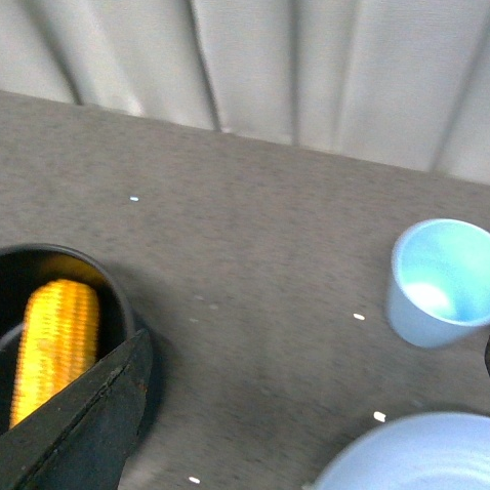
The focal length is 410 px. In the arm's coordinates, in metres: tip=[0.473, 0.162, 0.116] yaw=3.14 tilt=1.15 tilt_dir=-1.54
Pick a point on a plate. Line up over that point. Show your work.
Plate: at (430, 451)
Spot straight below the gripper: (309, 468)
Gap right in the image ≈ 0.077 m
Gap up in the image ≈ 0.007 m
Image right, in the arm's axes = (cos(yaw), sin(yaw)) = (cos(3.14), sin(3.14)) = (-1.000, 0.002)
Image up, in the arm's axes = (-sin(yaw), cos(yaw)) = (-0.002, -1.000)
Move = gap right × image right + gap up × image up = 0.077 × (-1.000, 0.002) + 0.007 × (-0.002, -1.000) = (-0.077, -0.007) m
Target = tip + move = (0.473, 0.162) + (-0.077, -0.007) = (0.396, 0.155) m
Length of the move = √((-0.077)² + (-0.007)²) = 0.077 m
Lined up before moving (within 0.02 m)? 0.077 ≥ 0.02, so no
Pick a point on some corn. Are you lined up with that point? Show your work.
Corn: at (60, 330)
Spot straight below the gripper: (309, 468)
Gap right in the image ≈ -0.174 m
Gap up in the image ≈ 0.081 m
Image right, in the arm's axes = (cos(yaw), sin(yaw)) = (cos(3.14), sin(3.14)) = (-1.000, 0.002)
Image up, in the arm's axes = (-sin(yaw), cos(yaw)) = (-0.002, -1.000)
Move = gap right × image right + gap up × image up = -0.174 × (-1.000, 0.002) + 0.081 × (-0.002, -1.000) = (0.174, -0.081) m
Target = tip + move = (0.473, 0.162) + (0.174, -0.081) = (0.647, 0.081) m
Length of the move = √(0.174² + (-0.081)²) = 0.192 m
Lined up (within 0.02 m)? 0.192 ≥ 0.02, so no
